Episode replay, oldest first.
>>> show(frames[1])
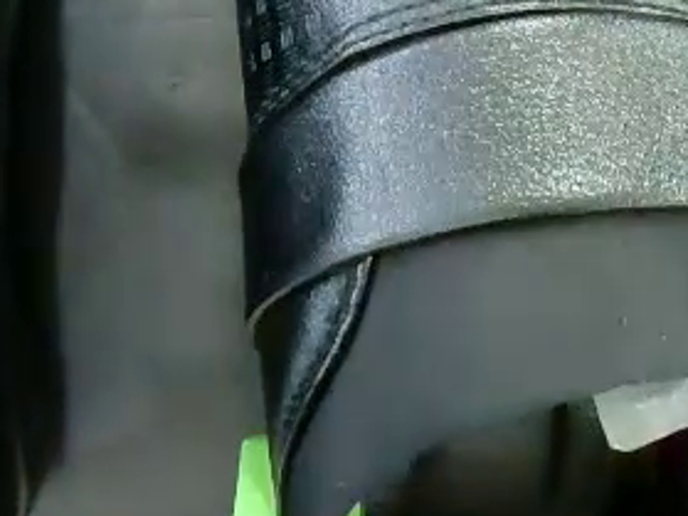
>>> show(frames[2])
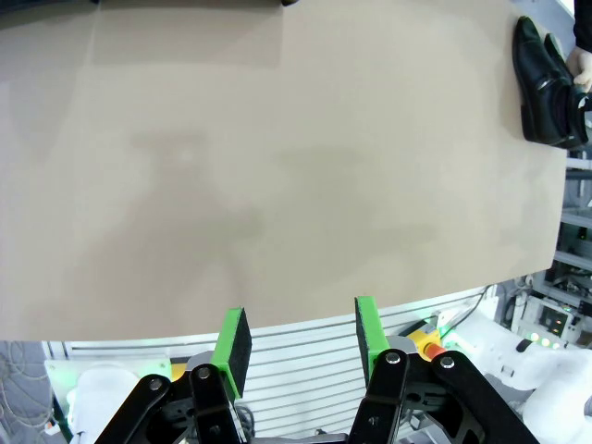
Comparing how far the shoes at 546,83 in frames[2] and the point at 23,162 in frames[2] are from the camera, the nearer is the point at 23,162 in frames[2].
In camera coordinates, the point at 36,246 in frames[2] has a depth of 30 centimetres.
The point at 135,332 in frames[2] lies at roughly 37 centimetres from the camera.
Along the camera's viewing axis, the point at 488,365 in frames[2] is 62 centimetres out.
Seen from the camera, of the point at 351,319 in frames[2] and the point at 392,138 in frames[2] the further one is the point at 351,319 in frames[2].
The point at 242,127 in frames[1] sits 19 centimetres from the camera.
